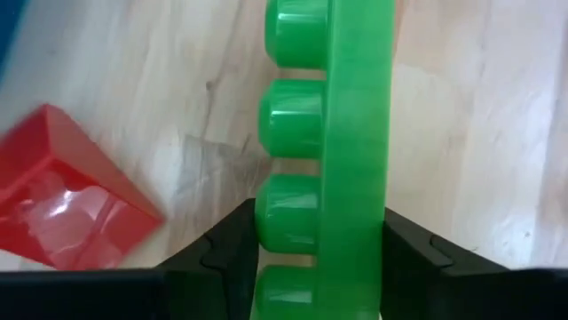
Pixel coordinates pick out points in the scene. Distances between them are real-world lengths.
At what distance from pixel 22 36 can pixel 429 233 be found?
6.69 inches

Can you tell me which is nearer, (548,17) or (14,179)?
(14,179)

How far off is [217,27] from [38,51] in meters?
0.075

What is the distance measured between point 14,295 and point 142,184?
0.089 m

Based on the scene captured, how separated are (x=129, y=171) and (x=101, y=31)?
0.062 meters

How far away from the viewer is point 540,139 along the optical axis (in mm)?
143

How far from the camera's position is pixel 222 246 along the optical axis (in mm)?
68

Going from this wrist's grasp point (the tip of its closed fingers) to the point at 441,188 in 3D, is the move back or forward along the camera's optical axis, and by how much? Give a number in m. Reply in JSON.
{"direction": "forward", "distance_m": 0.025}

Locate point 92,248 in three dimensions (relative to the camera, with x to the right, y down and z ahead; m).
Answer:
(-0.066, 0.029, 0.098)

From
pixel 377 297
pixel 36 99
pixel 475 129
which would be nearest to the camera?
pixel 377 297

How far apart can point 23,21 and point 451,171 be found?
0.654 ft

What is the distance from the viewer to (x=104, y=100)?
0.121 m

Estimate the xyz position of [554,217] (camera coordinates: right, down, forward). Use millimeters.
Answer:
(132, 27, 140)

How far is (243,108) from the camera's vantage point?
0.127m

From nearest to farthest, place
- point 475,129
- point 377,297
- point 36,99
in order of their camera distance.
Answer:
1. point 377,297
2. point 36,99
3. point 475,129

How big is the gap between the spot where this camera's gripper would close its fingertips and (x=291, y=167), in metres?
0.026

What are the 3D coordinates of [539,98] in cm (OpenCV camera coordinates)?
(12.9, -3.3, 14.5)

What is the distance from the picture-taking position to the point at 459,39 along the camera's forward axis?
14.3cm

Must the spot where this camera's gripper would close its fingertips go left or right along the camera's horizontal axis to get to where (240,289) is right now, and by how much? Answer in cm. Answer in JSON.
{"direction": "left", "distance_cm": 2.2}

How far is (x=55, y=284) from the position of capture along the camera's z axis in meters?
0.034

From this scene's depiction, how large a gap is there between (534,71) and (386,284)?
0.144 meters

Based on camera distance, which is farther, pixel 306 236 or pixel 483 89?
pixel 483 89

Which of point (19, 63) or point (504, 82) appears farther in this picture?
point (504, 82)

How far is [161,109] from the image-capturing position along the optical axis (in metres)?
0.123

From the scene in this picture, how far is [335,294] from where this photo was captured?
7.9 cm

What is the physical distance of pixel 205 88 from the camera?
0.126m

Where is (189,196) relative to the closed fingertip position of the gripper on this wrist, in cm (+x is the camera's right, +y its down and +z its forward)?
(-5.1, -0.5, 1.2)
